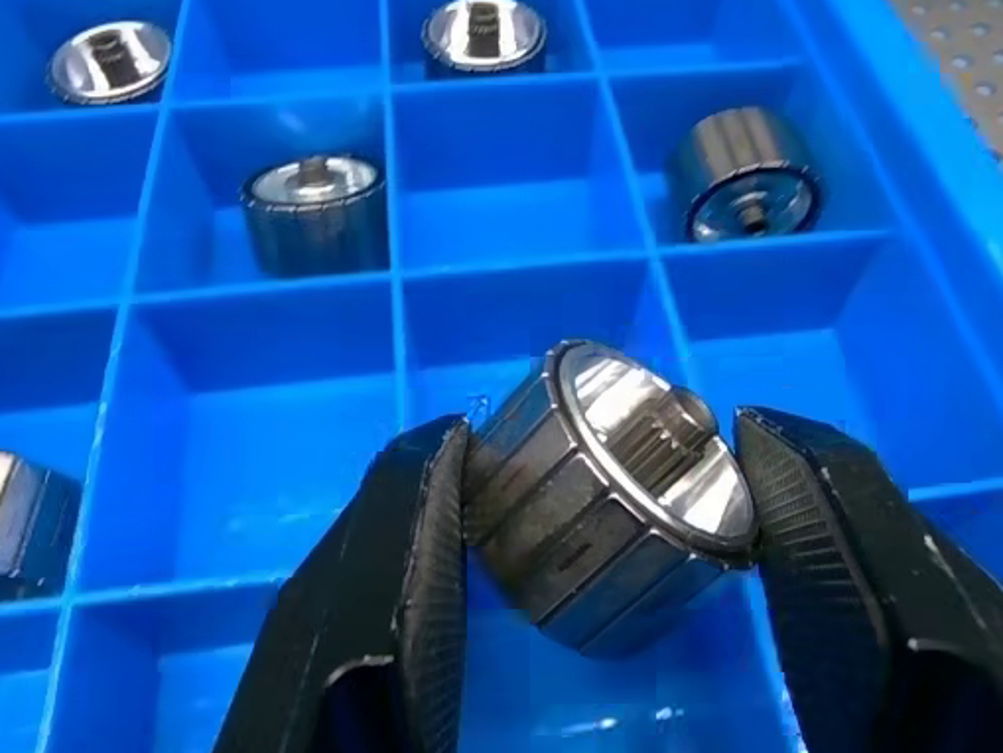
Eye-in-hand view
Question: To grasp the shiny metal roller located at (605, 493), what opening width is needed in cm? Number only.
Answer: 3.7

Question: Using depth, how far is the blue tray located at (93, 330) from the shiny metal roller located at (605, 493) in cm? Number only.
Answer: 11.2

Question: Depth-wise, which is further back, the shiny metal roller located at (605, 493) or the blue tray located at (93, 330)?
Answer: blue tray

